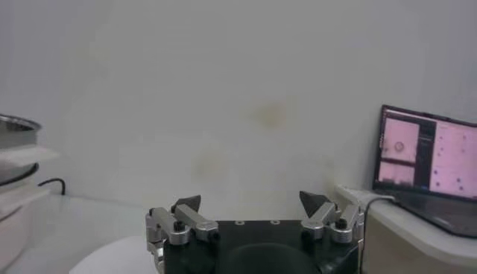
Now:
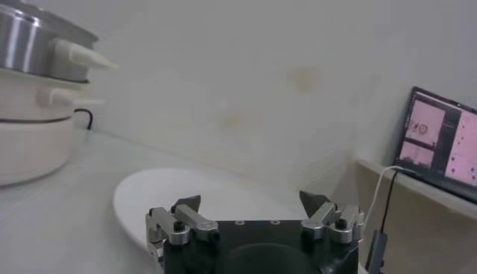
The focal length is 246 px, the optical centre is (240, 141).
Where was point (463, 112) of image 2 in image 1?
[438, 122]
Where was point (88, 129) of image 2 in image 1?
[62, 194]
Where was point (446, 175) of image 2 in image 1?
[431, 190]
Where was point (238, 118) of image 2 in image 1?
[208, 163]
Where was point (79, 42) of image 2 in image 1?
[10, 145]
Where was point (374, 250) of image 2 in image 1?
out of view
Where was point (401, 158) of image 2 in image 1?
[380, 179]
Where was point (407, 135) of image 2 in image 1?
[383, 156]
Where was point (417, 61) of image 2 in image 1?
[381, 79]
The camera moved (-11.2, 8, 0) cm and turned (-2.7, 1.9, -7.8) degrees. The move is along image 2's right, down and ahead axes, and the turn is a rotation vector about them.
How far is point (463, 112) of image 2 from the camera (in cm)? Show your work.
In image 1: (438, 122)
Lens distortion: small
With the camera's turn undone = (438, 122) rotated by (2.7, -1.9, 7.8) degrees = (427, 137)
Disparity in x = 427 - 463 = -36 px
Pixels from centre = 427 - 240 = 187 px
Depth = (focal length * move right - pixels from centre * move ahead) / disparity = (246 * (-11.2) - 187 * 0) / (-36) = (-2755.2 - 0) / (-36) = -2755.2 / (-36) = 76.5 cm
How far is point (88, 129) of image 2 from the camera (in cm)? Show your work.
In image 1: (62, 194)
Lens distortion: small
With the camera's turn undone = (62, 194) rotated by (2.7, -1.9, 7.8) degrees = (46, 158)
Disparity in x = 46 - 88 = -42 px
Pixels from centre = 46 - 240 = -194 px
Depth = (focal length * move right - pixels from centre * move ahead) / disparity = (246 * (-11.2) - (-194) * 0) / (-42) = (-2755.2 - 0) / (-42) = -2755.2 / (-42) = 65.6 cm
